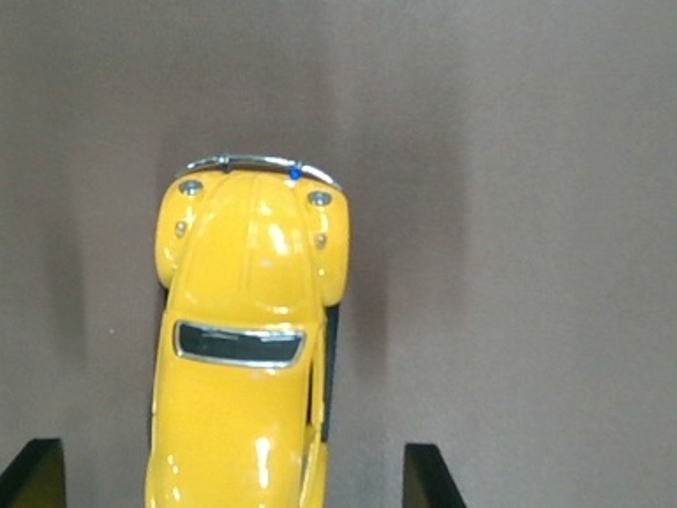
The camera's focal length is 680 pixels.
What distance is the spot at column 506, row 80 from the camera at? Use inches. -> About 6.8 inches
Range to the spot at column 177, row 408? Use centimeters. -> About 15.5 centimeters
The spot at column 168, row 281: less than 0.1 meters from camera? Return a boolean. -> False
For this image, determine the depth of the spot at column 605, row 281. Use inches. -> About 7.2 inches
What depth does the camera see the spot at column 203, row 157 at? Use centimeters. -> About 17.5 centimeters
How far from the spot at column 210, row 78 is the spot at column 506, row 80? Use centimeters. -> About 7.5 centimeters
